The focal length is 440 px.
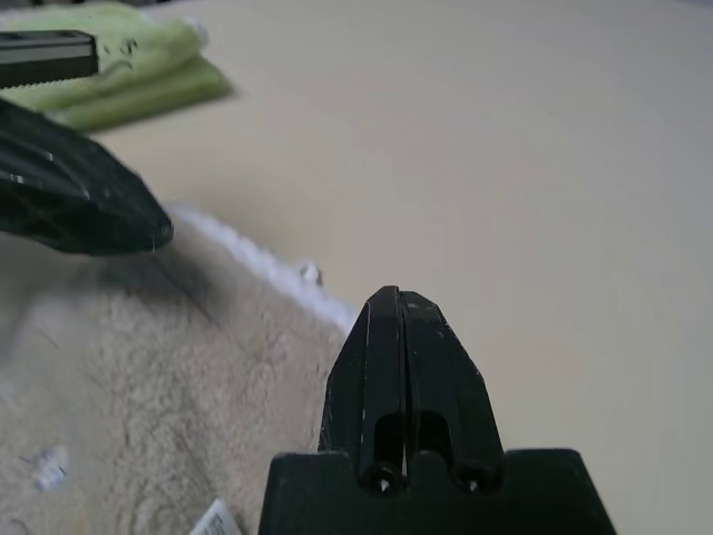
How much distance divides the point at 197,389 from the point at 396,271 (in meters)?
0.11

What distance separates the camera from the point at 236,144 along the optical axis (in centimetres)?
31.6

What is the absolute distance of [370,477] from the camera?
0.07m

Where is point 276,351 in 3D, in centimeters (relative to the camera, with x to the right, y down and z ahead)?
(-2.8, 3.2, 16.9)

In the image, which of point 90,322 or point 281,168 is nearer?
point 90,322

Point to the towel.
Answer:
(144, 390)

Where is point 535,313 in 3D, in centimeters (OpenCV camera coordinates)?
(9.1, 2.2, 21.5)

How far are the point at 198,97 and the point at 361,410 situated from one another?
360 mm

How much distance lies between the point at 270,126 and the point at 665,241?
28.2 centimetres

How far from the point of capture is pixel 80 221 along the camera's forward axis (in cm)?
13.2

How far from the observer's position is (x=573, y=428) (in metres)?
0.17

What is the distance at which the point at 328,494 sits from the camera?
6.2cm

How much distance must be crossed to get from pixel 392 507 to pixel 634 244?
26.4cm

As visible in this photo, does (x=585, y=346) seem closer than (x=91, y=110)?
Yes

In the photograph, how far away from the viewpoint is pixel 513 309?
216 millimetres

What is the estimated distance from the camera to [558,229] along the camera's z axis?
0.27 m

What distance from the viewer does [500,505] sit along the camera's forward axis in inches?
2.38

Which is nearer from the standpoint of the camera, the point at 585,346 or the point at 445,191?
the point at 585,346
